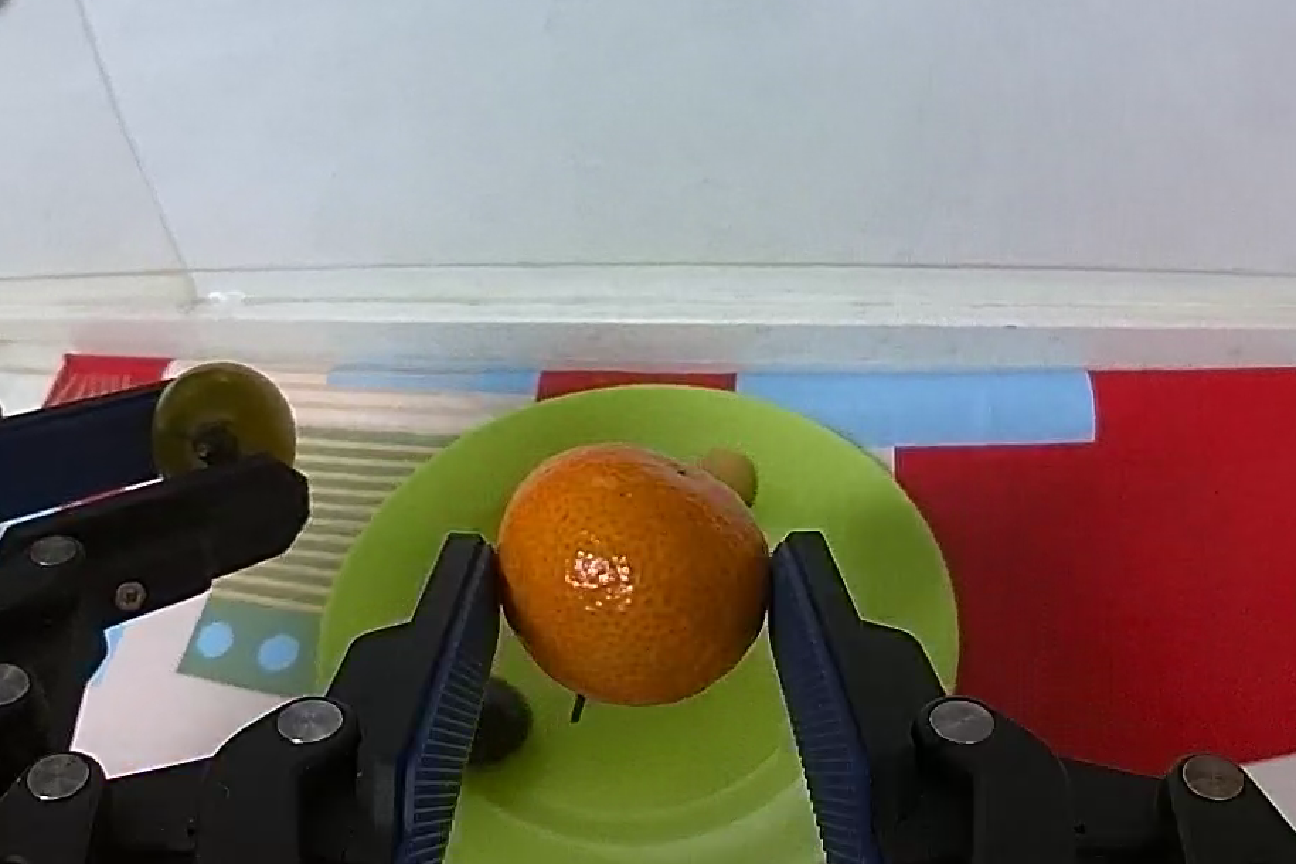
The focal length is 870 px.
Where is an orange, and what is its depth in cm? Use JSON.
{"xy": [632, 558], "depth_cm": 10.9}
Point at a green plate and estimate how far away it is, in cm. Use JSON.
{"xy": [623, 820], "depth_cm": 23.9}
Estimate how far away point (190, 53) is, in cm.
32.0
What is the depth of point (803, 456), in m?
0.329
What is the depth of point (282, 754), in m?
0.070
